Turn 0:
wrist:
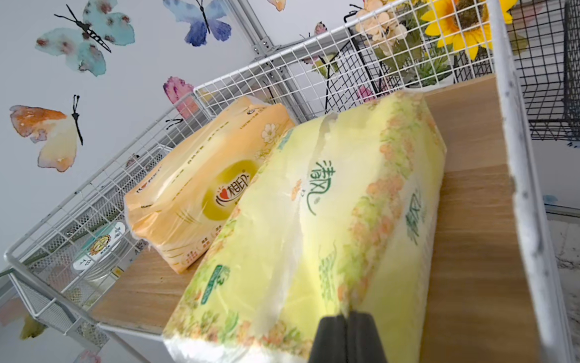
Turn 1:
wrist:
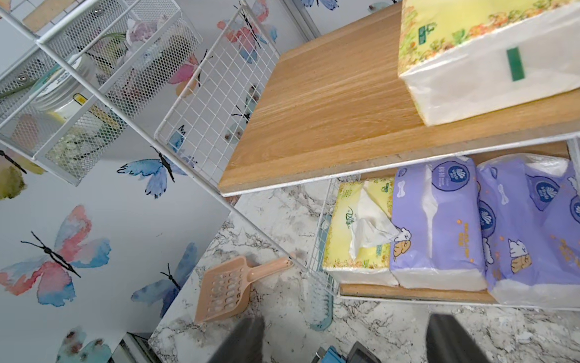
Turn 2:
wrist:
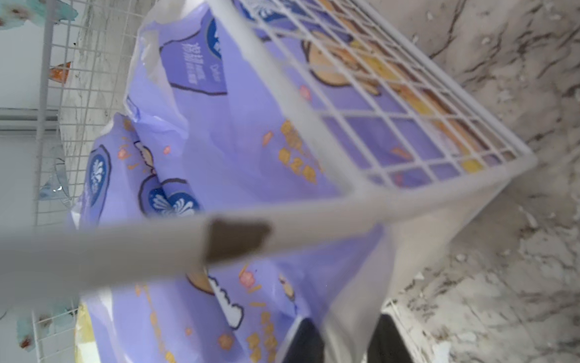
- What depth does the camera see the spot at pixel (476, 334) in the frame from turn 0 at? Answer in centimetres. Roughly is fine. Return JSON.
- {"value_cm": 11}
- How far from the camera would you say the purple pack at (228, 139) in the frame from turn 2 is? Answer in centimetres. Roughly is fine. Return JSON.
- {"value_cm": 11}
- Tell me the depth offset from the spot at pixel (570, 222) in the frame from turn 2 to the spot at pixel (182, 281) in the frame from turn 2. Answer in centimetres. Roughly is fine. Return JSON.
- {"value_cm": 5}
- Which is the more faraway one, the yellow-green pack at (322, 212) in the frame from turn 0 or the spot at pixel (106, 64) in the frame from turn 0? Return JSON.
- {"value": "spot at pixel (106, 64) in the frame from turn 0"}
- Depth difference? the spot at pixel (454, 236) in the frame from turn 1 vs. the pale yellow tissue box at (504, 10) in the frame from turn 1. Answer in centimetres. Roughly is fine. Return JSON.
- {"value_cm": 20}
